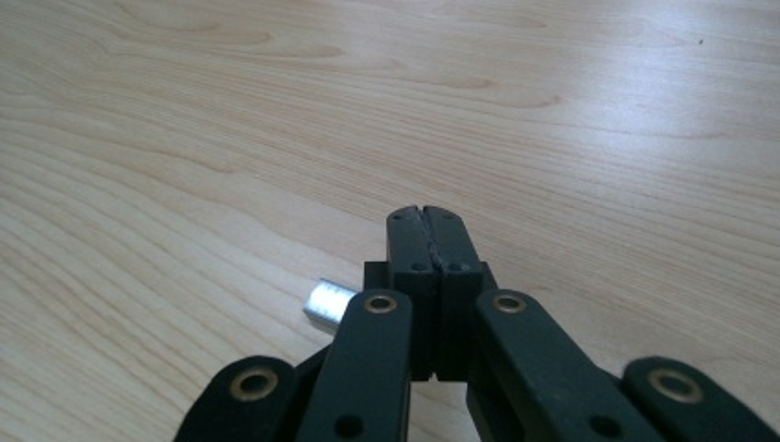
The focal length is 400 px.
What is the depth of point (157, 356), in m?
0.132
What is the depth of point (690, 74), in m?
0.182
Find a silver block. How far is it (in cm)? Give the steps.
Position in the image: (328, 302)
Edges: (315, 324), (338, 284)
Span in pixels = √((338 − 315)² + (324 − 284)²) = 46 px
Physical span ≈ 1.5 cm
Distance = focal length × physical span / span in pixels = 400 × 1.5 / 46 = 13.0 cm
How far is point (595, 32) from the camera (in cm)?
20.7
